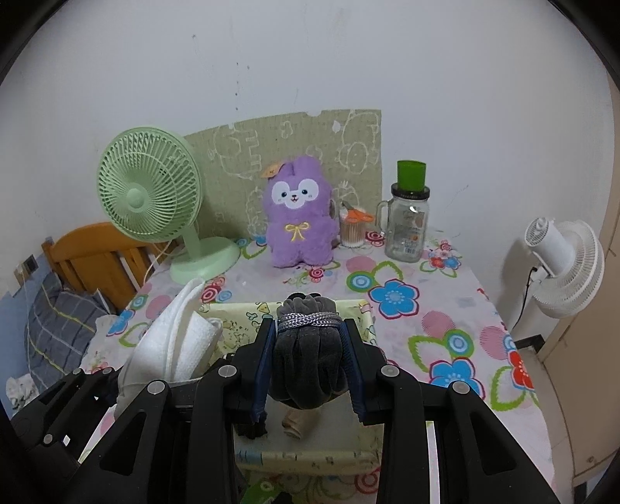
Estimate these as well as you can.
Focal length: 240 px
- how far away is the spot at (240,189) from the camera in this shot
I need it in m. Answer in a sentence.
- The spot at (240,189) sits 0.524 m from the camera.
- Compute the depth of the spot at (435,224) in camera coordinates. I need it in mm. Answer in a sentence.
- From the lens, the spot at (435,224) is about 532 mm away.
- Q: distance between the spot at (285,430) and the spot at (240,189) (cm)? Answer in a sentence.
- The spot at (240,189) lies at a distance from the spot at (285,430) of about 49.3 cm.
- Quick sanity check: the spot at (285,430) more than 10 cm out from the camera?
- Yes
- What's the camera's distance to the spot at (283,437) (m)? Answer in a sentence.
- The spot at (283,437) appears at a camera distance of 0.197 m.
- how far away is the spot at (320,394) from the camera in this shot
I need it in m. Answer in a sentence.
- The spot at (320,394) sits 0.097 m from the camera.
